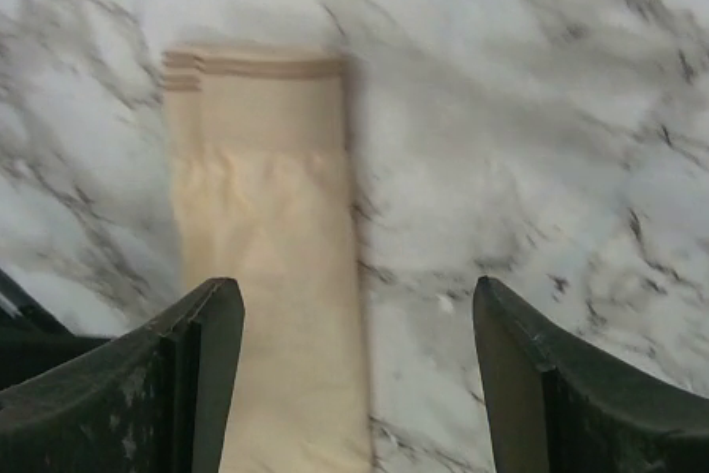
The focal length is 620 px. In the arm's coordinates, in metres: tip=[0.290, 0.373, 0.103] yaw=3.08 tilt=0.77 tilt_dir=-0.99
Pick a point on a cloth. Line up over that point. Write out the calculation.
Cloth: pixel (255, 113)
Spot straight below the gripper: (488, 205)
Offset right in the image ~ -0.080 m
Offset up in the image ~ 0.032 m
Image right, in the arm's axes = (cos(yaw), sin(yaw)) = (cos(3.08), sin(3.08)) = (-0.998, 0.062)
Image up, in the arm's axes = (-sin(yaw), cos(yaw)) = (-0.062, -0.998)
Move = offset right * image right + offset up * image up = -0.080 * (-0.998, 0.062) + 0.032 * (-0.062, -0.998) = (0.078, -0.037) m
New position = tip + move = (0.290, 0.373) + (0.078, -0.037) = (0.368, 0.336) m
Length of the move = sqrt(0.078**2 + (-0.037)**2) = 0.086 m
Lined up to begin with (within 0.02 m)? 0.086 >= 0.02, so no
